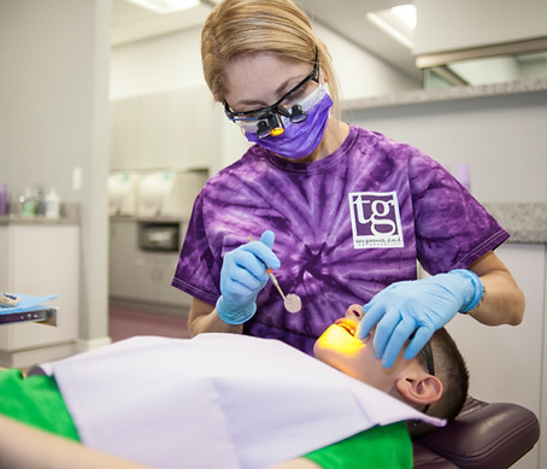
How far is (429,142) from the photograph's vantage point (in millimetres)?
2514

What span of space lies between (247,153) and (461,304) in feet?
2.08

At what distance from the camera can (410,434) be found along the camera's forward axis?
91 cm

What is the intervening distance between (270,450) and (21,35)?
402cm

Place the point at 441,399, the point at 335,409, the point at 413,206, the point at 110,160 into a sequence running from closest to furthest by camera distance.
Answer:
1. the point at 335,409
2. the point at 441,399
3. the point at 413,206
4. the point at 110,160

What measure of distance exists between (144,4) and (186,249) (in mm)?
4521

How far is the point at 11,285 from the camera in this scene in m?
3.11

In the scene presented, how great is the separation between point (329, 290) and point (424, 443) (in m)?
0.35

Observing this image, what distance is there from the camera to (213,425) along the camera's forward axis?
2.34 feet

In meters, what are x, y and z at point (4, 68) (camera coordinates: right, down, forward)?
(-2.06, -1.27, 3.93)

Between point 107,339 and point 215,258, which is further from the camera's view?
point 107,339

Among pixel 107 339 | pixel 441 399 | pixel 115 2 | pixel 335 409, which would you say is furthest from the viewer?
pixel 115 2

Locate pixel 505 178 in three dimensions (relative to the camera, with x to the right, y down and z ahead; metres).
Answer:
(1.06, -0.26, 2.36)

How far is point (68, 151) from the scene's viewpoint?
11.5 feet

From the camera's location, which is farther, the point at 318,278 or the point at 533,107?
the point at 533,107

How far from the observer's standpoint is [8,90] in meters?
3.90

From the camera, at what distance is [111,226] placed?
5.32m

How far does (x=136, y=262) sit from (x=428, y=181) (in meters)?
4.36

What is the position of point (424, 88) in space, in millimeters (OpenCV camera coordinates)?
(812, -787, 2770)

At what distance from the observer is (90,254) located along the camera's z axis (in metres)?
3.44

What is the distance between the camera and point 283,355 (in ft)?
2.89

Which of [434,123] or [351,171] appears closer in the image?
[351,171]

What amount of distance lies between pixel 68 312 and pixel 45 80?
64.9 inches
